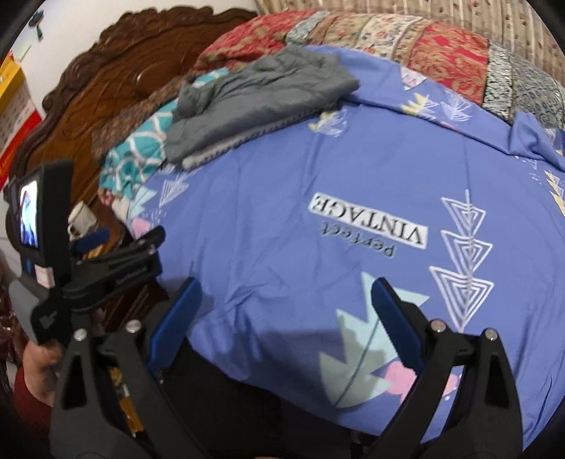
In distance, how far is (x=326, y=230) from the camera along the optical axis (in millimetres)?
278

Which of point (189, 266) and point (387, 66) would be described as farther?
point (387, 66)

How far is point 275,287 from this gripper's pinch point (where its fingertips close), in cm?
11.9

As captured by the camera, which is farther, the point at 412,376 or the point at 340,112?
the point at 340,112

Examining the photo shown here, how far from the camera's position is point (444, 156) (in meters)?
0.308

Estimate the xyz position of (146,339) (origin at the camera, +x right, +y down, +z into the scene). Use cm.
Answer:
(-5.3, 4.4, 6.2)

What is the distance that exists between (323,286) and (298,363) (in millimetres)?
91

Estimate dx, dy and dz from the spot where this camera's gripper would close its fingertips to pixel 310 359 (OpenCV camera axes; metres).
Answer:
(0.025, 0.102, 0.063)

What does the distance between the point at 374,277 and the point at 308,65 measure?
0.534 meters

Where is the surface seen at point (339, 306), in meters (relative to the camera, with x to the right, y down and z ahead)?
(0.058, 0.089, 0.220)

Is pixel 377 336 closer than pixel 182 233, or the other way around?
pixel 377 336

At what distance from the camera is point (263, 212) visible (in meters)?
0.316

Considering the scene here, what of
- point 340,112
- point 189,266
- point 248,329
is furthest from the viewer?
point 340,112

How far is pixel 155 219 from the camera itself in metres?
0.410

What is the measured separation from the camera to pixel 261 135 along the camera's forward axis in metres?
0.478

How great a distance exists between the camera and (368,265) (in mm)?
241

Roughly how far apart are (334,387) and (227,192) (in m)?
0.333

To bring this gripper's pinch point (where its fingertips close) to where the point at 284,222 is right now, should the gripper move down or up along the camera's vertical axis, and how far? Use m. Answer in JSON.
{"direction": "up", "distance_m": 0.040}

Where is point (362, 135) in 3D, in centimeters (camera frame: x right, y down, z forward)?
(15.2, -17.5, 38.6)

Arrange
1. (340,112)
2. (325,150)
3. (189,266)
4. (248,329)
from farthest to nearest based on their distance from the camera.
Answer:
(340,112) → (325,150) → (189,266) → (248,329)

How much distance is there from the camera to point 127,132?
0.534 meters

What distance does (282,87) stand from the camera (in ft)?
1.474

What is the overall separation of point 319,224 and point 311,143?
20.1cm

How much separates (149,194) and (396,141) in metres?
0.579

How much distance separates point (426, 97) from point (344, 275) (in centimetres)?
50.0

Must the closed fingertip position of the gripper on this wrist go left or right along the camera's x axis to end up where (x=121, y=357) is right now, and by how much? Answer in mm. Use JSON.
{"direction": "left", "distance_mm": 58}

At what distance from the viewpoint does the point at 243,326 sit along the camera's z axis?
0.226 meters
